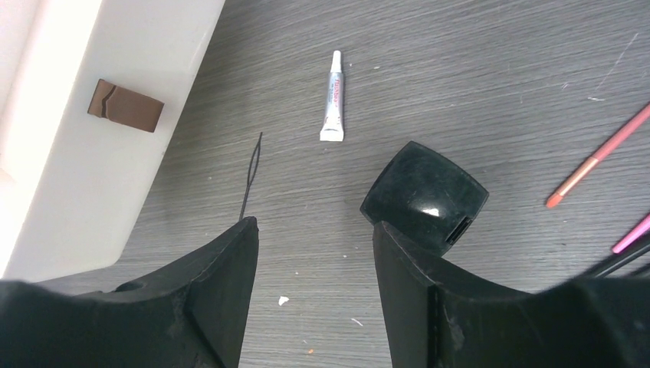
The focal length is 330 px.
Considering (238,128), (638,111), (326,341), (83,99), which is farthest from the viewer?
(238,128)

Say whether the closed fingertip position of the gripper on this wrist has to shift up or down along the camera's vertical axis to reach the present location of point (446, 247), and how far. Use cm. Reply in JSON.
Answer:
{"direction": "down", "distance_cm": 2.0}

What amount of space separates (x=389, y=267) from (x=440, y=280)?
0.116ft

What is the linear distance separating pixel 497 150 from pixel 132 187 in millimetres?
251

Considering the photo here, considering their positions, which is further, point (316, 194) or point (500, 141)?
point (316, 194)

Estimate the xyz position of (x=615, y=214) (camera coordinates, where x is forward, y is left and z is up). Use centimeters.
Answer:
(19.8, -17.8, -1.6)

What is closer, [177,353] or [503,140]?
[177,353]

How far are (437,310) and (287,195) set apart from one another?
8.65 inches

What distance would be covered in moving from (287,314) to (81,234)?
162mm

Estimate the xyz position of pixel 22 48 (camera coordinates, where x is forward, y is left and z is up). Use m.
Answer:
(0.265, 0.241, 0.113)

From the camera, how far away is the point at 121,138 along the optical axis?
0.202 m

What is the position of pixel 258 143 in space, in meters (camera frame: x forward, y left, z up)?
(0.293, 0.055, 0.039)

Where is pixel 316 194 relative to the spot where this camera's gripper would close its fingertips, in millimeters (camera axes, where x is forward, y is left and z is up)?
(122, 0, 13)

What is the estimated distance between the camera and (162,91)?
212 mm

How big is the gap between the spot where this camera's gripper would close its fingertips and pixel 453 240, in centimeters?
11.1

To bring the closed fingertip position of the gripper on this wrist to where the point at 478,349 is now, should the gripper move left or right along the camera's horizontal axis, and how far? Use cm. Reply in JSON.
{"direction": "right", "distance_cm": 3.0}

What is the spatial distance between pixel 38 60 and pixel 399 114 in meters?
0.292

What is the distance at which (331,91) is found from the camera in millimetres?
260

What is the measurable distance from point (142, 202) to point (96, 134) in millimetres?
67

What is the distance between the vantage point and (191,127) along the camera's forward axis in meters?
0.323

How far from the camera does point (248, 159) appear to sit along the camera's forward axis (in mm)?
297

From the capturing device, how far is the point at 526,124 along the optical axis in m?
0.218

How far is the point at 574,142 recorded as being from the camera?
0.207 m

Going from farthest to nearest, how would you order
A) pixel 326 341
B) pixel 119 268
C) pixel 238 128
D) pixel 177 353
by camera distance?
pixel 119 268, pixel 238 128, pixel 326 341, pixel 177 353

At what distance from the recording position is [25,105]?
269mm

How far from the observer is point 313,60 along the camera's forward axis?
27.7 cm

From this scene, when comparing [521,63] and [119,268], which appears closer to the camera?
[521,63]
